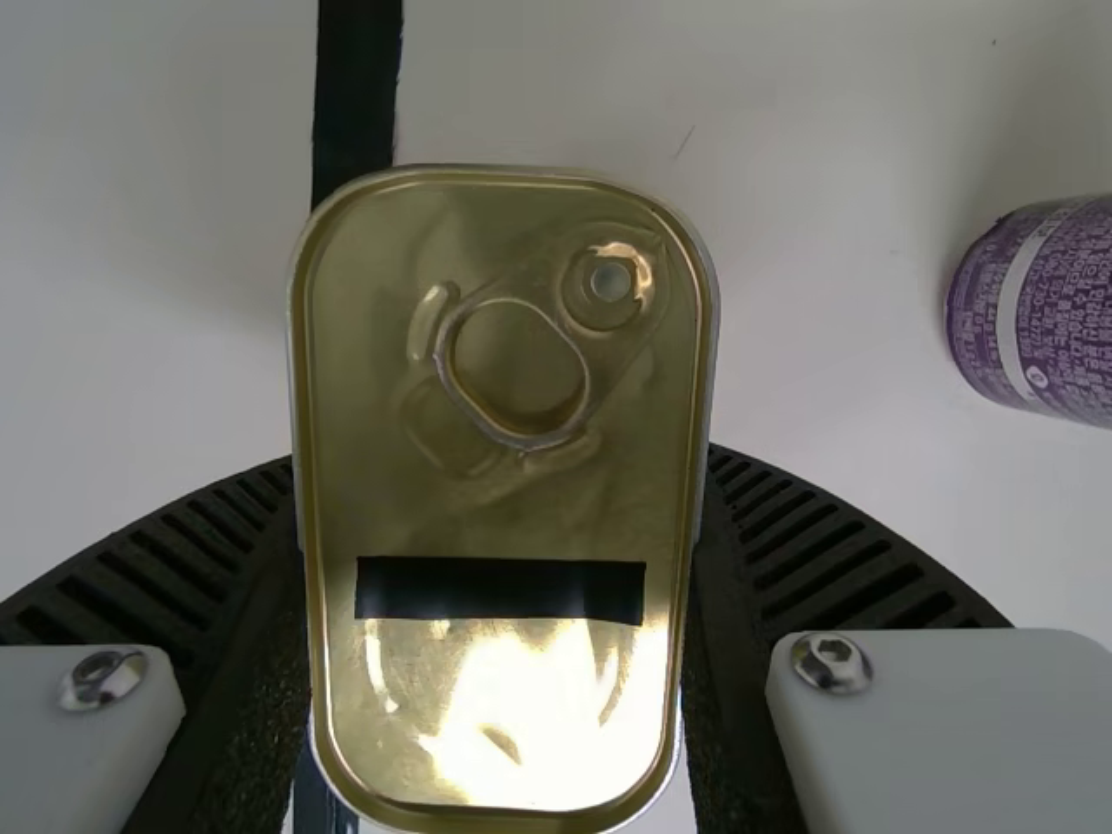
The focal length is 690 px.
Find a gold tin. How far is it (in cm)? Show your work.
Location: (522, 504)
Edge pixels: (297, 499), (701, 499)
Size in the image = 701 - 297 = 404 px
Real size: about 5.3 cm
Distance from the camera = focal length * real size / size in the image = 690 * 5.3 / 404 = 9.1 cm
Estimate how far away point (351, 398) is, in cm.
8.6
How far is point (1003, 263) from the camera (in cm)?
16.8
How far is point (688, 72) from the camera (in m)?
0.17
